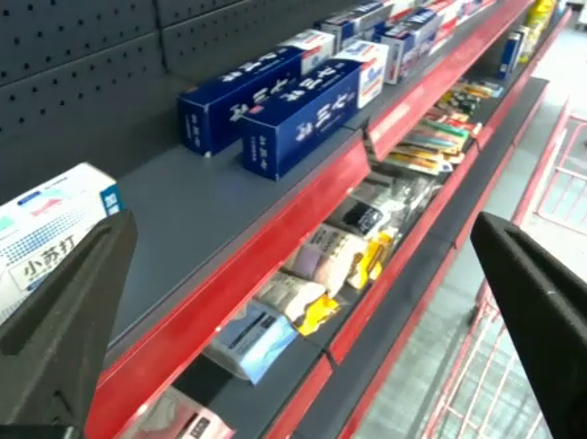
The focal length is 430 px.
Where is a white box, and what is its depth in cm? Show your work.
Pixel: (363, 51)
Endpoints: (356, 41), (379, 91)
Apparent size = √((379 - 356)² + (91 - 41)²) = 55 px
Physical size ≈ 6.2 cm
Depth = focal length × physical size / apparent size = 430 × 6.2 / 55 = 48.5 cm
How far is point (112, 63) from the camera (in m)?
0.537
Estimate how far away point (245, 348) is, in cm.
70.5
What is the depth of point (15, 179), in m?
0.421
